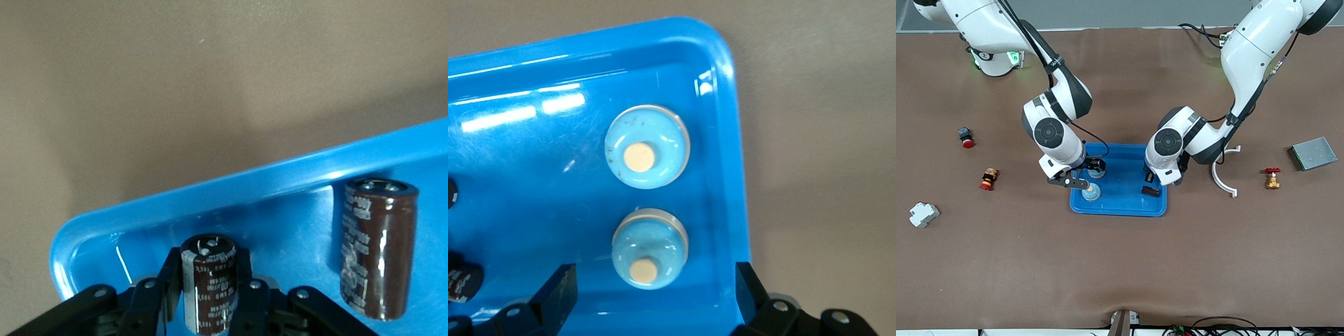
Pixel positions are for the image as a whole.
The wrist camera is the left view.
Guess the length of the spare capacitor at pixel 379,245. Measure in centimeters. Leave out the unit.
6.7
Estimate how far from the lens the spare capacitor at pixel 379,245 is. Measure in centimeters. Leave out the unit.
12.0
